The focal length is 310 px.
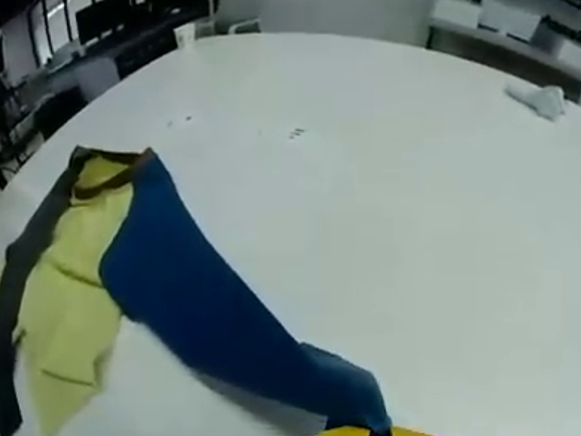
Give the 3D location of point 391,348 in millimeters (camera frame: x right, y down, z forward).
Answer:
(71, 95, 205)

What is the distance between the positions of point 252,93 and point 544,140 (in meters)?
0.513

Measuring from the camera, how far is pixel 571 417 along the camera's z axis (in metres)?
0.132

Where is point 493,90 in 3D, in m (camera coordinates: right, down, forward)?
(0.411, -0.308, 0.546)

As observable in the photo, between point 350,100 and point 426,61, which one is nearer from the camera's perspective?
point 350,100

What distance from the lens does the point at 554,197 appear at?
304mm

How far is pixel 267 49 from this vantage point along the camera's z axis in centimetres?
73.8

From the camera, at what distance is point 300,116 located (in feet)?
1.467

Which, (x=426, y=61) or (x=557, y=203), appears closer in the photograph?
(x=557, y=203)

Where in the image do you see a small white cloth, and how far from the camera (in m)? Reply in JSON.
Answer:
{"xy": [538, 100], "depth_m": 0.473}

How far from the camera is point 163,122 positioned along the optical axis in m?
0.501

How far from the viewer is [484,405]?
0.161m

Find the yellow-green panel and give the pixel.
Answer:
(61, 304)

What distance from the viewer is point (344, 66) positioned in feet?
1.988

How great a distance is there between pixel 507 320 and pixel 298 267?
185mm

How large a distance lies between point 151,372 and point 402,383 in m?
0.196

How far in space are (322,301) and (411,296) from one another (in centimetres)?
7.2

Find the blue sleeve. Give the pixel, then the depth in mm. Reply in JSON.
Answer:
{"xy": [218, 328], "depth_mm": 215}

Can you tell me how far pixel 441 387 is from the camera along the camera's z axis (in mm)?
178

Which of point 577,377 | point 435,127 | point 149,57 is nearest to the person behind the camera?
point 577,377
